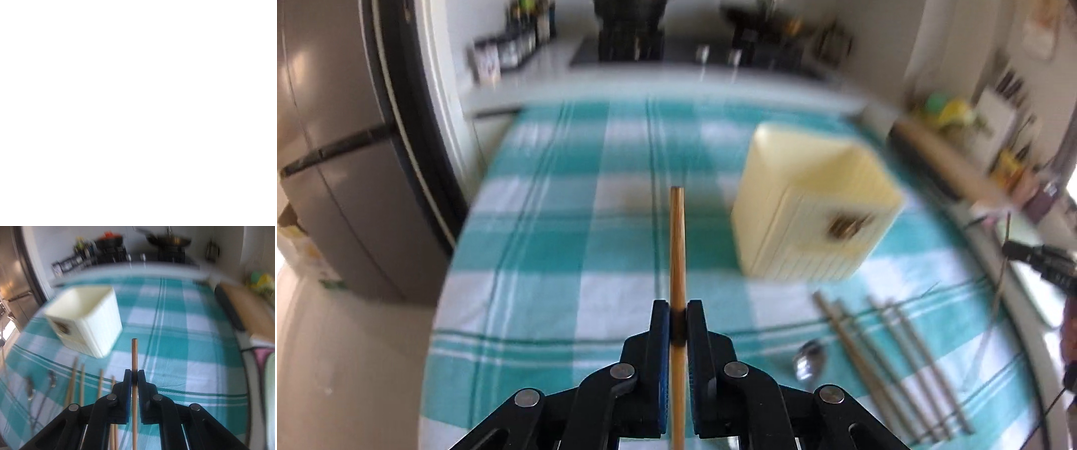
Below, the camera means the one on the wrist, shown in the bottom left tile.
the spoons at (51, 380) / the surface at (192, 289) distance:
61.3 centimeters
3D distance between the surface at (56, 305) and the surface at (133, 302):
26.1 centimeters
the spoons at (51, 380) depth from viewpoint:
23.2 centimeters
